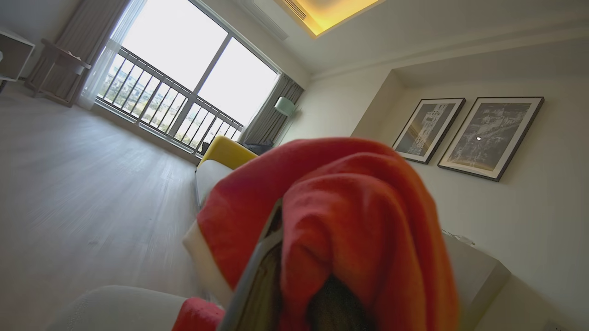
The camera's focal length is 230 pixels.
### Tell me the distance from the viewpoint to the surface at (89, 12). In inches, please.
90.6 in

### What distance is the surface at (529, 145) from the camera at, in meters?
1.232 m

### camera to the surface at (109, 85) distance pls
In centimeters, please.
276.5 cm

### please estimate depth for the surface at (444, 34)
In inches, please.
71.0 in

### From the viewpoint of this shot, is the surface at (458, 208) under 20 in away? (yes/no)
no

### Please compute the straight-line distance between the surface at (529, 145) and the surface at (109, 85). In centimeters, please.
402.1 cm

